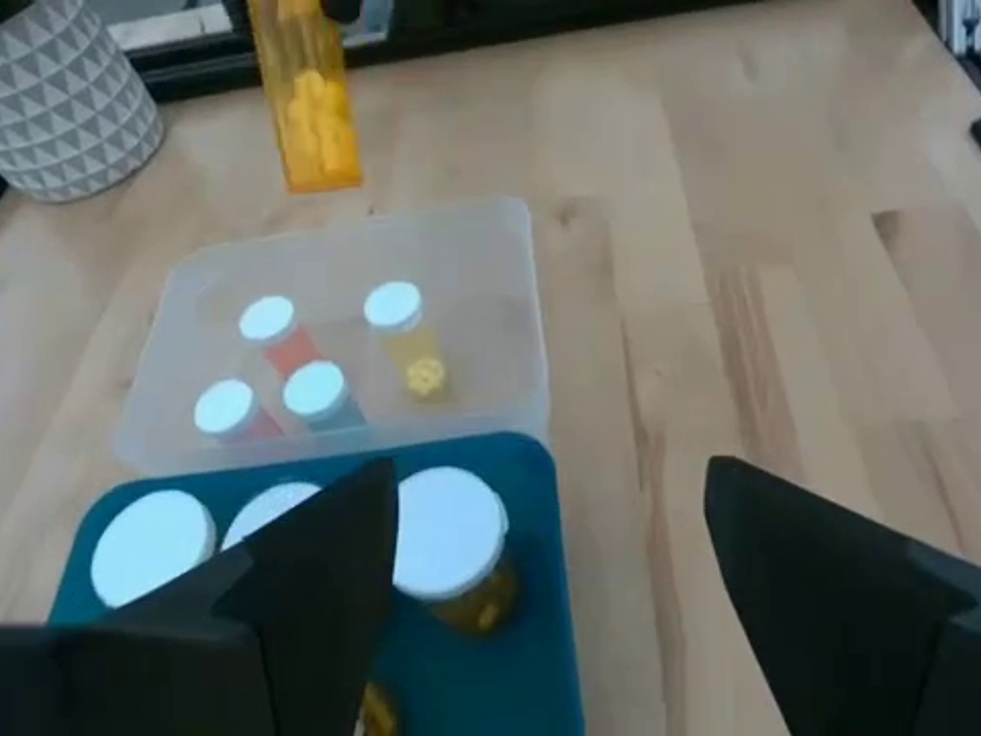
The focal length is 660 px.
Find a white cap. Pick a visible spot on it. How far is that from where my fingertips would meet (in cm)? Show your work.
Where the fingertips would meet: at (557, 489), depth ≈ 11.0 cm
White cap: at (156, 540), depth ≈ 23.9 cm
Forward = object depth − fingertip depth = 23.9 − 11.0 = 12.9 cm
Right of the fingertips ≈ -13.4 cm
Down from the fingertips ≈ 4.2 cm
Total distance = √(forward² + right² + down²) = √(12.9² + (-13.4)² + 4.2²) = 19.1 cm
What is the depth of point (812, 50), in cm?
45.7
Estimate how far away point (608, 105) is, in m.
0.46
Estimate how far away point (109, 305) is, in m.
0.43
